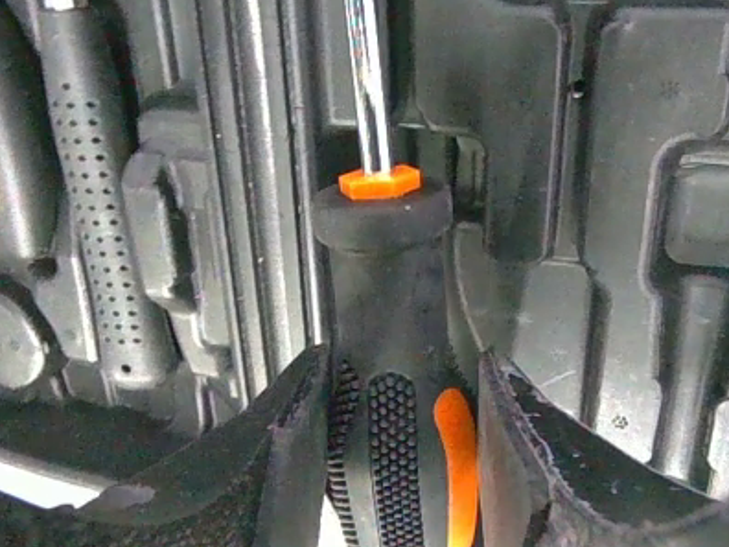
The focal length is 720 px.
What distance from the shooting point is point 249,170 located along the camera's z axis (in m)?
0.160

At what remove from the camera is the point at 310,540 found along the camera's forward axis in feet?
0.389

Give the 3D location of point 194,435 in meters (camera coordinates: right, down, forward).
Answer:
(-0.054, 0.052, 0.232)

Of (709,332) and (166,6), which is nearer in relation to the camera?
(709,332)

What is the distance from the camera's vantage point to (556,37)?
0.426ft

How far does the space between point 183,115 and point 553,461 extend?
0.124 m

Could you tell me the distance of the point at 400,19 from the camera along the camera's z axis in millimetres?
140

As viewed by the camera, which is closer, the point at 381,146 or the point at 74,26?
the point at 381,146

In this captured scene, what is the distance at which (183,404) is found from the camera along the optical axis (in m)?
0.231

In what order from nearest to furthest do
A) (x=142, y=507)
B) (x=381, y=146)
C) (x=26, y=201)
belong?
1. (x=142, y=507)
2. (x=381, y=146)
3. (x=26, y=201)

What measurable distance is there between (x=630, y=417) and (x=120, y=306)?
136mm

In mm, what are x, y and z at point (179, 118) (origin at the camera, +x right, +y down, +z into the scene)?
(-44, -37, 173)

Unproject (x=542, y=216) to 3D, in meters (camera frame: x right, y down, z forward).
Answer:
(0.036, -0.012, 0.145)

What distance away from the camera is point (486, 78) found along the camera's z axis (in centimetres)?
13.8

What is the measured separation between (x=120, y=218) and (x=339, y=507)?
98 millimetres

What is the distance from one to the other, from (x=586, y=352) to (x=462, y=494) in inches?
1.76

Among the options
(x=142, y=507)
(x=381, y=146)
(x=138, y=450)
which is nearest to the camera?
(x=142, y=507)

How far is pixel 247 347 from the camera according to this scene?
18.1 centimetres

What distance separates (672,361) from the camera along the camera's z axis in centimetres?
14.9

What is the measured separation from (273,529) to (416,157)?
0.295ft

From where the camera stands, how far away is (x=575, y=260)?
0.149 m

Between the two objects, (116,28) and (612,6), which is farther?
(116,28)

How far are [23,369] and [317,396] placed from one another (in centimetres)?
14.8
